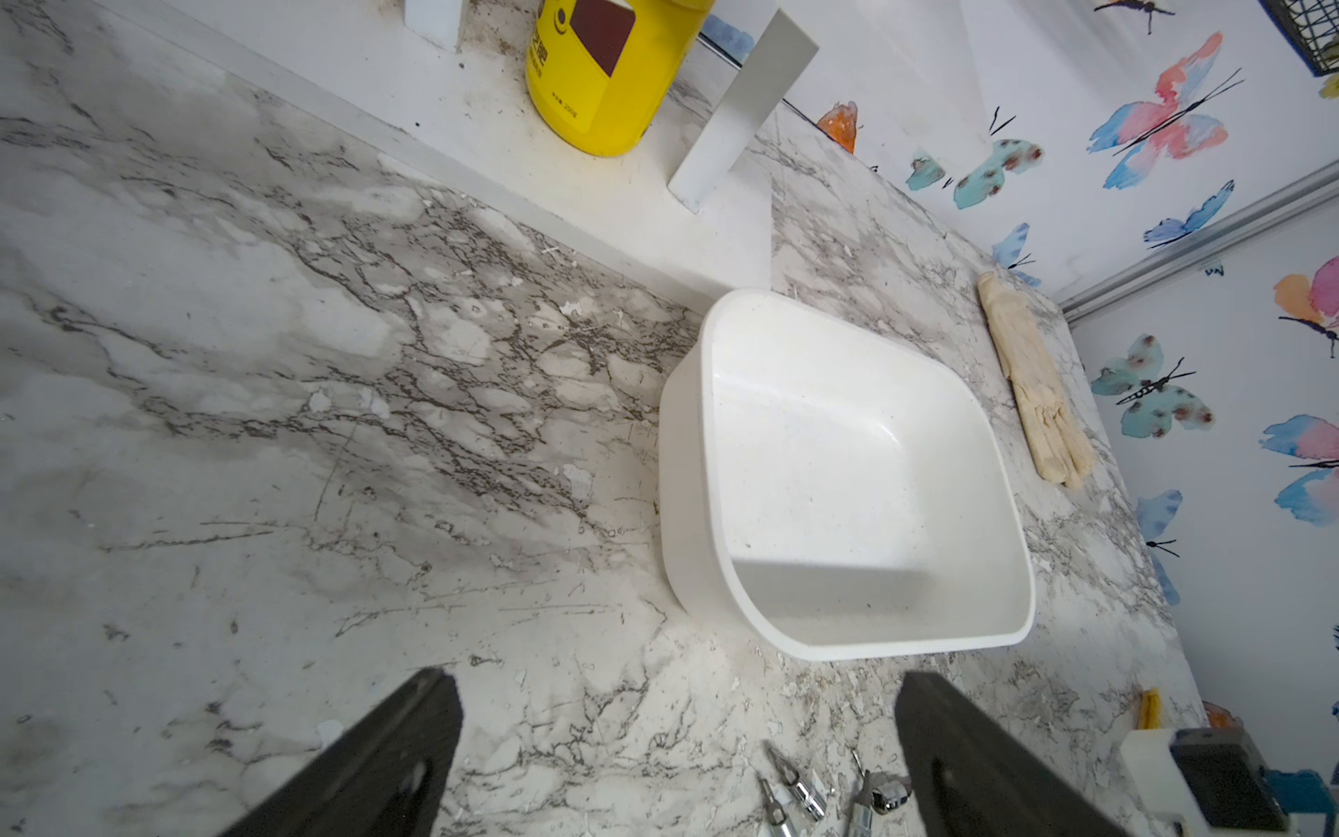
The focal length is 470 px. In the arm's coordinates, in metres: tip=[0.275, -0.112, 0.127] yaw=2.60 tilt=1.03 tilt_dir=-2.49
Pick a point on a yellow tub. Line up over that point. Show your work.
Yellow tub: at (586, 72)
Going straight down, the gripper lands at: (519, 683)
Gap right in the picture: about -0.022 m (as if seen from straight overhead; perspective puts the point's pixel right of the landing spot)
Gap up in the picture: about 0.252 m
Picture right, in the arm's axes = (cos(yaw), sin(yaw)) = (cos(2.60), sin(2.60)) = (-0.857, 0.516)
Picture up, in the arm's axes = (-sin(yaw), cos(yaw)) = (-0.516, -0.857)
Move = gap right * picture right + gap up * picture up = -0.022 * (-0.857, 0.516) + 0.252 * (-0.516, -0.857) = (-0.111, -0.227) m
Target = tip + move = (0.275, -0.112) + (-0.111, -0.227) = (0.164, -0.339) m
Length of the move = sqrt((-0.111)^2 + (-0.227)^2) = 0.253 m
Lined up before moving (within 0.02 m)? 0.253 >= 0.02, so no
